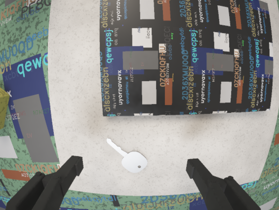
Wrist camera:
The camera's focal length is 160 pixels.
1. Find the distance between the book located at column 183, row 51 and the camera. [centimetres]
14.5cm from the camera.
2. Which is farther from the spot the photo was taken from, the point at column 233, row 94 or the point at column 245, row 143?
The point at column 245, row 143.
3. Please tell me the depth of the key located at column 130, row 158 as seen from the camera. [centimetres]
18.0cm.
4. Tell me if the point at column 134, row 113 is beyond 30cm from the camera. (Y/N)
N
